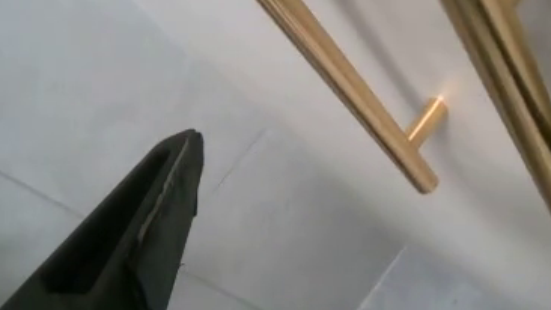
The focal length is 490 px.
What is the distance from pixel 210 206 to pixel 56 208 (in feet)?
0.593

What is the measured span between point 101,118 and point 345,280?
47.7 cm

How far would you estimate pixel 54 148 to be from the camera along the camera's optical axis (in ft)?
1.946

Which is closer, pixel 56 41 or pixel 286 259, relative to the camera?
pixel 56 41

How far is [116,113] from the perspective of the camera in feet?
1.988

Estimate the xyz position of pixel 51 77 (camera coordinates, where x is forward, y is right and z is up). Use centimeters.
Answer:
(56.7, -23.5, 8.3)

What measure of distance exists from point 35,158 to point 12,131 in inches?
1.45

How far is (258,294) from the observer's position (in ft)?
2.552

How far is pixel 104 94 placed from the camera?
1.947 ft

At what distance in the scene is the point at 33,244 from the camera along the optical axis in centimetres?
62.2

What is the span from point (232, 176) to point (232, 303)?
0.207 meters

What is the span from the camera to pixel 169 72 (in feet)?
2.012

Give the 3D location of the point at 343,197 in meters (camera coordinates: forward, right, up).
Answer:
(0.789, 0.111, -0.069)

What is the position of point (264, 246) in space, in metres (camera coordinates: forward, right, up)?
(0.753, -0.015, -0.137)

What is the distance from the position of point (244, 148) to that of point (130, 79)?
0.560 ft

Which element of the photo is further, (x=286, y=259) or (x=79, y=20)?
(x=286, y=259)

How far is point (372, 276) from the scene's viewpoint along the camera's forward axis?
0.868m

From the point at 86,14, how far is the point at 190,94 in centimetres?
14.1

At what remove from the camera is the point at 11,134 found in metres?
0.571

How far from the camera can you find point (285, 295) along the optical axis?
2.632ft
